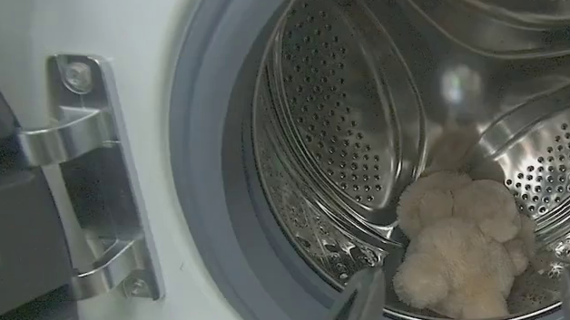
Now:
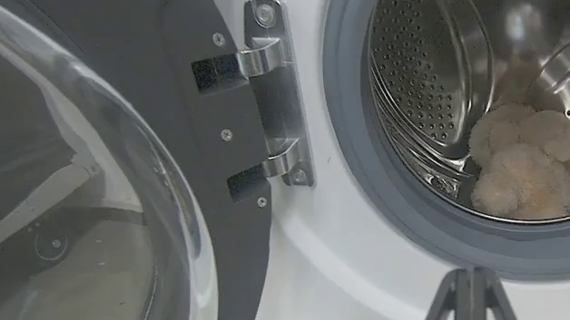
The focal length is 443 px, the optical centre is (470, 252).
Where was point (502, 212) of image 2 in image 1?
[429, 303]
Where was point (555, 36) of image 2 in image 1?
[495, 102]
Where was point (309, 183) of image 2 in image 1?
[153, 295]
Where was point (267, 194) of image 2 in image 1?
out of view
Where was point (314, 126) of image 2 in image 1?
[158, 223]
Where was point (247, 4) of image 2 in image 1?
[51, 60]
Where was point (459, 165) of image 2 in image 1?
[386, 232]
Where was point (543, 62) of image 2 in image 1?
[482, 128]
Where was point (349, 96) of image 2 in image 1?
[207, 189]
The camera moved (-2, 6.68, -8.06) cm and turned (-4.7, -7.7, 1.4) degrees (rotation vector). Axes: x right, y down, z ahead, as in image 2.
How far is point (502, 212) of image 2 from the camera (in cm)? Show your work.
In image 1: (429, 303)
Lens distortion: small
Without the rotation = (429, 303) rotated by (4.7, 7.7, -1.4) degrees = (490, 267)
Shift in y = 267 - 212 = 55 px
Pixels from centre = 267 - 252 = 15 px
Depth = (focal length * move down - pixels from centre * move ahead) / shift = (443 * 6.68 - 15 * (-8.06)) / 55 = (2959.24 - (-120.9)) / 55 = 3080.14 / 55 = 56.0 cm
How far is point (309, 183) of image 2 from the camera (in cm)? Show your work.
In image 1: (153, 295)
Lens distortion: small
Without the rotation = (153, 295) rotated by (4.7, 7.7, -1.4) degrees = (237, 263)
Shift in y = 263 - 183 = 80 px
Pixels from centre = 263 - 252 = 11 px
Depth = (focal length * move down - pixels from centre * move ahead) / shift = (443 * 6.68 - 11 * (-8.06)) / 80 = (2959.24 - (-88.66)) / 80 = 3047.9 / 80 = 38.1 cm
